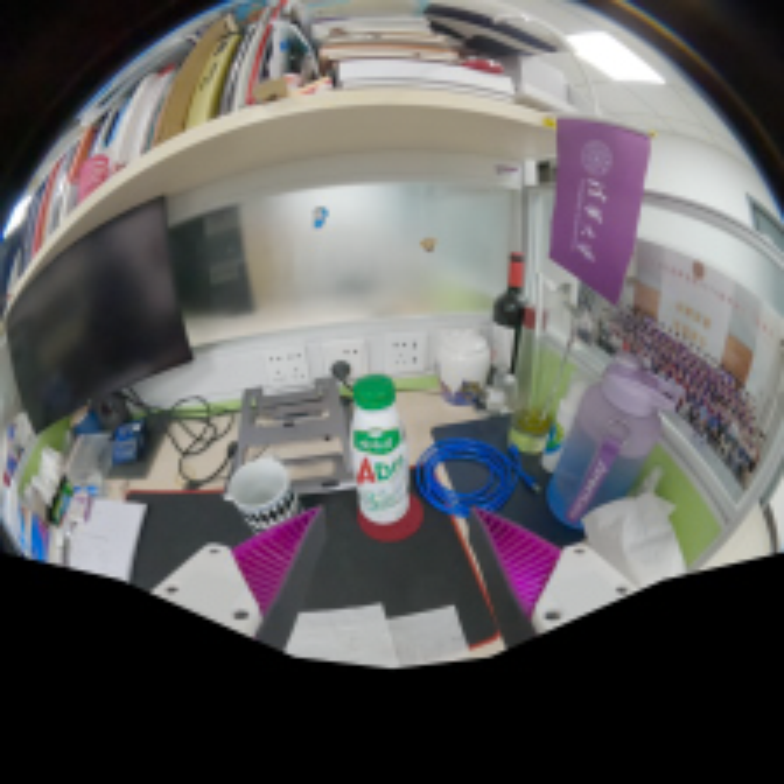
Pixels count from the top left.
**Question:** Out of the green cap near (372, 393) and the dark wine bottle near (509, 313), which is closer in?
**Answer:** That would be the green cap.

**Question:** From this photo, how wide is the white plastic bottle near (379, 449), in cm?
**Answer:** 4.8 centimetres, roughly.

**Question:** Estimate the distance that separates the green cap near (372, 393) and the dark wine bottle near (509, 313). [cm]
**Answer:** That's roughly 36.7 centimetres.

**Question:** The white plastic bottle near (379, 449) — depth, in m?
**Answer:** Maybe 0.289 metres.

